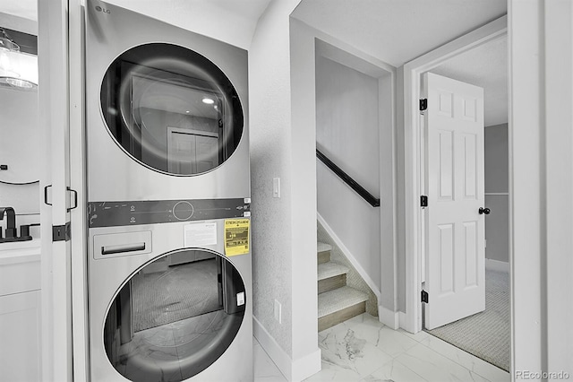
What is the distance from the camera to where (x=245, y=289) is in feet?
4.11

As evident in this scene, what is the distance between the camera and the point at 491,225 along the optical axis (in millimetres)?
3795

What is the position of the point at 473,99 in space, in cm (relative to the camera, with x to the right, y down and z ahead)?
(167, -82, 215)

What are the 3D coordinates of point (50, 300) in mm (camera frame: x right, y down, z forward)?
(-808, 376, 821)

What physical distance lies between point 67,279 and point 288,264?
99cm

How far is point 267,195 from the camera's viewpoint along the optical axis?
1674mm

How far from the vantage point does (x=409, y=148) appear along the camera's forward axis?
1.94 meters

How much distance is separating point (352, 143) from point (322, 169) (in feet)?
1.60

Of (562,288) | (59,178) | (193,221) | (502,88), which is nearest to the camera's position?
(562,288)

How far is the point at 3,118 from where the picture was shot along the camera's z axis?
1.12 m

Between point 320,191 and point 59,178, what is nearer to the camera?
point 59,178

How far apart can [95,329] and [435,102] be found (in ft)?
8.33

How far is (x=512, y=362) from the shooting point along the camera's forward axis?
1.76 ft

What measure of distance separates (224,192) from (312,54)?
3.43 feet

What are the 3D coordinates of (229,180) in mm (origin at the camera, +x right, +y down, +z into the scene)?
(-286, -52, 1205)

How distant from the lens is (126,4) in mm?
1511

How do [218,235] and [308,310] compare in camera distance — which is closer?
[218,235]

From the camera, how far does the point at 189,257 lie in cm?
112

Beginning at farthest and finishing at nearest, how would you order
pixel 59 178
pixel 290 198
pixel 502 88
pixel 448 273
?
pixel 502 88 → pixel 448 273 → pixel 290 198 → pixel 59 178

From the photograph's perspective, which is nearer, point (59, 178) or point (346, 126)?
point (59, 178)

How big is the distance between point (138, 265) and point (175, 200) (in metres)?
0.31

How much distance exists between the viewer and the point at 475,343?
173cm

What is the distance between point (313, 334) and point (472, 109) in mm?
2294
